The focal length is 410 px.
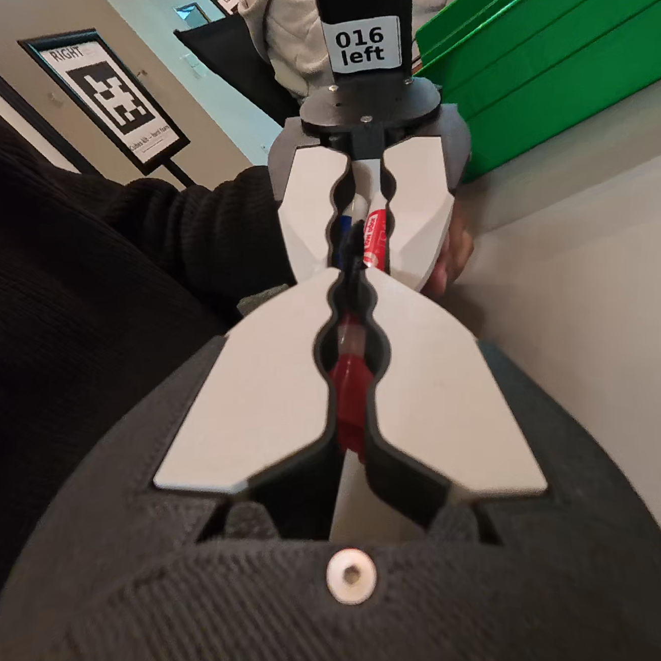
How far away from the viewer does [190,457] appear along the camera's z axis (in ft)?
0.24

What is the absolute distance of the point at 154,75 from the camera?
3.51 metres

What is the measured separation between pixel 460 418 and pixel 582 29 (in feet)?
0.98

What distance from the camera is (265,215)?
0.35m

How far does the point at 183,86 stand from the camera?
3549 mm

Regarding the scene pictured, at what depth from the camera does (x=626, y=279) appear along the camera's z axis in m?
0.18

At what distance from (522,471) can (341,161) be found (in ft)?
0.51

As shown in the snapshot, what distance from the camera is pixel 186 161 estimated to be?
3.69 meters

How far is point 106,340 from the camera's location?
333mm

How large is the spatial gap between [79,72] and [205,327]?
32.65 inches

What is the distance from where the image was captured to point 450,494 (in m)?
0.07

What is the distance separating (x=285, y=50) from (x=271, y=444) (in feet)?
3.44

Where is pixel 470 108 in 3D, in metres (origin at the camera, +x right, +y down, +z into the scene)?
(0.106, -0.169, 0.287)

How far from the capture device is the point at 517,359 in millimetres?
195

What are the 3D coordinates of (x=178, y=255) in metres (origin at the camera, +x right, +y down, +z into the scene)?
(-0.145, -0.075, 0.395)

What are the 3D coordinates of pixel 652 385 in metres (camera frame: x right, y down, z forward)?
(0.121, 0.020, 0.148)

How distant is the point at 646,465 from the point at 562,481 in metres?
0.10
